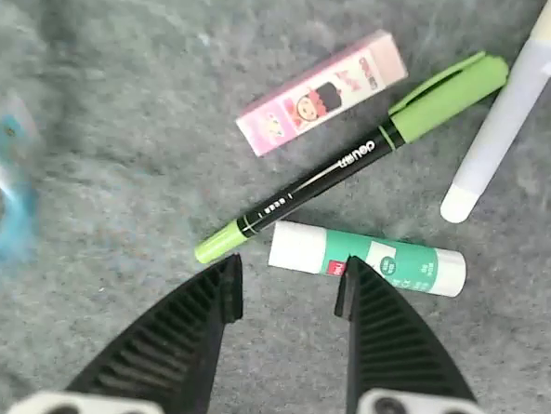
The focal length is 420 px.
Prompt: Which is nearer in depth, the green pen at (345, 157) or pixel (483, 365)?
Response: green pen at (345, 157)

Prompt: what is distance of pixel (360, 412) to the camera
Give it in cm. Number only.
Response: 7.4

Prompt: Out of pixel (322, 281) and pixel (521, 28), which one is the farther away?
Response: pixel (322, 281)

Prompt: Depth to pixel (173, 132), please. Give it in cm. Number only.
Response: 16.7

Prompt: How far into the scene is pixel (487, 155), counting from the camera (cm)? Number only.
Response: 15.7

Prompt: What is the distance between the green pen at (345, 157) and pixel (322, 281), measured point to point (cm)? Number only.
Response: 6.6

Prompt: What depth does the camera see pixel (94, 114) at (cm)? Number only.
Response: 16.5

Prompt: How far would I have to move to get from pixel (94, 114) to pixel (360, 412) in a straight line (cm)? Number only.
Response: 14.5

